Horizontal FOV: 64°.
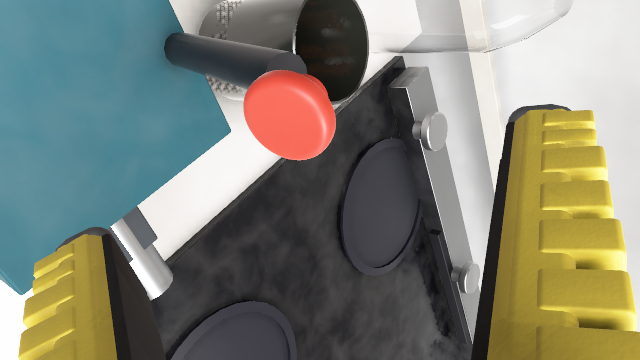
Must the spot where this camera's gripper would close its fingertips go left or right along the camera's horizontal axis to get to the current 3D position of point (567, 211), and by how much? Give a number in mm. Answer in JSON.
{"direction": "right", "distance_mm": 46}

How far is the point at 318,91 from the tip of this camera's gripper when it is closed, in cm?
5.4

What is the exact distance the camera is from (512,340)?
2.81 inches

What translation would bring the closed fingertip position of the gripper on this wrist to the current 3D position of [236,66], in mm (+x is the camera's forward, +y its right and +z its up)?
(101, -37, 63)

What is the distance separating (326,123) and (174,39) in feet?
0.581

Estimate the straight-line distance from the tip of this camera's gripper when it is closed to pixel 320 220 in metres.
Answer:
0.535

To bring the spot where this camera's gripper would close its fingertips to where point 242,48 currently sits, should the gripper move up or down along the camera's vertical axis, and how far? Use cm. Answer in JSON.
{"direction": "up", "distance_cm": 7.2}

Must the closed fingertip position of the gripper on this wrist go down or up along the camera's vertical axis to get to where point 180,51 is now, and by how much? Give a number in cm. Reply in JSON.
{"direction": "up", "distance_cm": 8.5}

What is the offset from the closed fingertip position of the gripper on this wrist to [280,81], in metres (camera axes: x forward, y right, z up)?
(0.035, -0.012, 0.043)

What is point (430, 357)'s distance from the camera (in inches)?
37.85

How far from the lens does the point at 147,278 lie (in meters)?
0.403

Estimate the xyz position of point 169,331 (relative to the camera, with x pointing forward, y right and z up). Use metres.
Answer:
(0.524, -0.153, -0.154)

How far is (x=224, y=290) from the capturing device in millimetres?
571

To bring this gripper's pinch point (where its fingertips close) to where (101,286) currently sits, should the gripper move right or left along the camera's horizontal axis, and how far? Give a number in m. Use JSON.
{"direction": "left", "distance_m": 0.047}

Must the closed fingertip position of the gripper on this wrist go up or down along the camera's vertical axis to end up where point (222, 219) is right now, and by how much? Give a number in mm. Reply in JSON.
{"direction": "down", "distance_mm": 34}

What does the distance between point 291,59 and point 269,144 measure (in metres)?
0.049

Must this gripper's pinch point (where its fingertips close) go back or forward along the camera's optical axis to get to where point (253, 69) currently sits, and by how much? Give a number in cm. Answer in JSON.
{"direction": "forward", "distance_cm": 8.7}

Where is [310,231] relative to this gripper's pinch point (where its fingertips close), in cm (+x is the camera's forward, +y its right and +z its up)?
(52.1, -1.0, -5.7)

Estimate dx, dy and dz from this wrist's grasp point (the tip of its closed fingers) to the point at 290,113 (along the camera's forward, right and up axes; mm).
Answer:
(41, -9, 33)

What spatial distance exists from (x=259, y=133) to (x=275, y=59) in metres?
0.043
